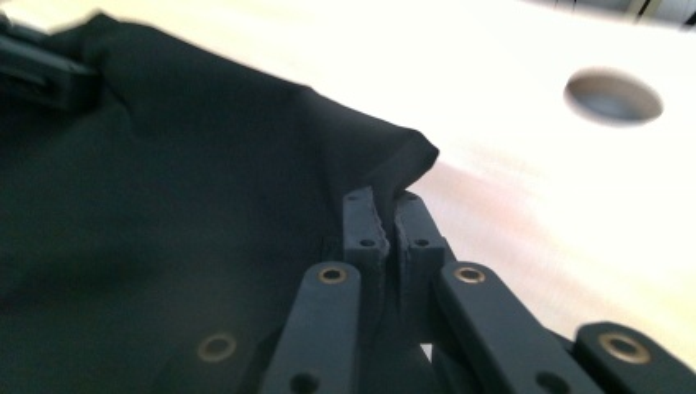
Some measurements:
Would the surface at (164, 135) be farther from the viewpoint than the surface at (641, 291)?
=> Yes.
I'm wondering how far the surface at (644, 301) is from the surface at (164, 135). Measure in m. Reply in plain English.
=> Just about 0.224 meters.
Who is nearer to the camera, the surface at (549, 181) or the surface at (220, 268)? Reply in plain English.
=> The surface at (220, 268) is the nearer one.
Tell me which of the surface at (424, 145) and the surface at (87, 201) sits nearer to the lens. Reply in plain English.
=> Closer: the surface at (424, 145)
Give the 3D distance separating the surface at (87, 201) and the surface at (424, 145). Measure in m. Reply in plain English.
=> Around 0.158 meters.
